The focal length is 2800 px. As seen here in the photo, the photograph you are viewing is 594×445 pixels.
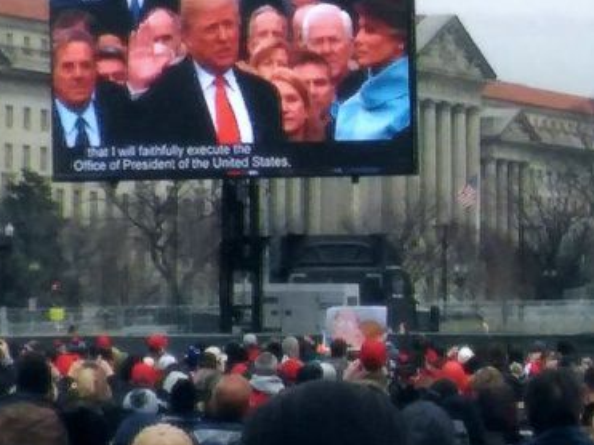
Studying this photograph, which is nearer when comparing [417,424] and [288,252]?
[417,424]

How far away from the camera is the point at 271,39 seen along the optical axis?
4345cm

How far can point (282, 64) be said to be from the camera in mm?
43360

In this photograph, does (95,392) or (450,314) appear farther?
(450,314)

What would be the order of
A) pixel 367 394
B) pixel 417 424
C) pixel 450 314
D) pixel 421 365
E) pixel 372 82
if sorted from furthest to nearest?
pixel 450 314
pixel 372 82
pixel 421 365
pixel 417 424
pixel 367 394

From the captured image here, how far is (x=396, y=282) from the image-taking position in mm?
49291

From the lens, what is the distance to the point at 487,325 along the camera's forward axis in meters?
69.2

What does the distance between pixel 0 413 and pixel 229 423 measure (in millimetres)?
5209

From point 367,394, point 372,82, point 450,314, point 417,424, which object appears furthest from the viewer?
point 450,314

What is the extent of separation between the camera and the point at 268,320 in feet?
155

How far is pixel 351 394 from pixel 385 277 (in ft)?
142

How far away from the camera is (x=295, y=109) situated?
4349 cm

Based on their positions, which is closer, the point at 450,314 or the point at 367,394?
the point at 367,394

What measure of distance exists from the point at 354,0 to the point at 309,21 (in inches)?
30.8

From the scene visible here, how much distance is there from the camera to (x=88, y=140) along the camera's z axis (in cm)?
4442

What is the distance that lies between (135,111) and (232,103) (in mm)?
1579

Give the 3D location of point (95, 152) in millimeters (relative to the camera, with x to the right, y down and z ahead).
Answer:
(-3203, -1106, 44481)

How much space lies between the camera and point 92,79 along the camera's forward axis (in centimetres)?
4422

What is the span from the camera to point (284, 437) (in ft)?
17.3

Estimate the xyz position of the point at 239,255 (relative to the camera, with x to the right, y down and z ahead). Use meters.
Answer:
(-0.94, 0.54, 45.96)

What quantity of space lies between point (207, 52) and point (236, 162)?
1.78 meters

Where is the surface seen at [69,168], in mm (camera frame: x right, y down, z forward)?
(-3630, -856, 44726)

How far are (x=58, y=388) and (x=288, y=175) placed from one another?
26.8 meters
